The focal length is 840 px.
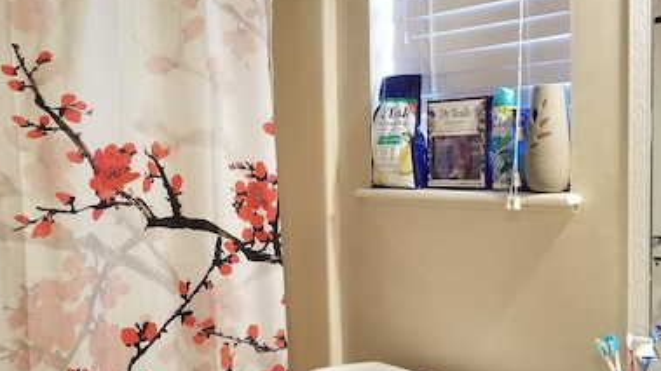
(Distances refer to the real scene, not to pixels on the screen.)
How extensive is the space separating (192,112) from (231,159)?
0.43 ft

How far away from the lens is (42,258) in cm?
151

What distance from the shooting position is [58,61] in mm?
1540

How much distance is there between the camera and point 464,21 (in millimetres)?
1736

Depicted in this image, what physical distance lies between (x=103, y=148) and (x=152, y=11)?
30 centimetres

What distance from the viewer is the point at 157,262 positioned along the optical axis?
65.7 inches

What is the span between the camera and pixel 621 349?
144 cm

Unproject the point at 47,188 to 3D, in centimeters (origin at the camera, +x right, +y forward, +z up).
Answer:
(-52, 152, -1)

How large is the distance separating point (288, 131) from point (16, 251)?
75 centimetres

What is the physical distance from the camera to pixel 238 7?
1.80 m

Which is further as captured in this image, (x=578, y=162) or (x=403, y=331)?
(x=403, y=331)

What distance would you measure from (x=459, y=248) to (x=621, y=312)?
0.37 meters

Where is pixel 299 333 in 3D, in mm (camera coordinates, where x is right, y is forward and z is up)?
(-77, 2045, -365)

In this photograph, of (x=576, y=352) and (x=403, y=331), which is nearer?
(x=576, y=352)

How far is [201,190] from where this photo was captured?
67.9 inches

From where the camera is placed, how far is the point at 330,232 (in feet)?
6.37

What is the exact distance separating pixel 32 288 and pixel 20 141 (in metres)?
0.27

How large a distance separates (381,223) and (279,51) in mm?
506

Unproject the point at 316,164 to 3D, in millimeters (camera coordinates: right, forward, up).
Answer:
(-33, 1954, 48)

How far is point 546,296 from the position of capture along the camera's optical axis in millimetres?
1549

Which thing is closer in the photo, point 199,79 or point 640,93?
point 640,93
